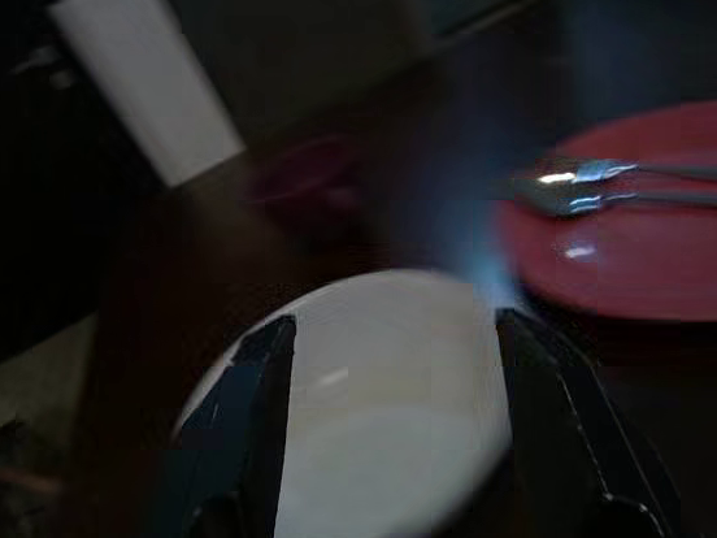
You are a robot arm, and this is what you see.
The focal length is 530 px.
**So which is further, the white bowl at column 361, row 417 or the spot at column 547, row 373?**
the white bowl at column 361, row 417

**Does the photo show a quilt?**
nope

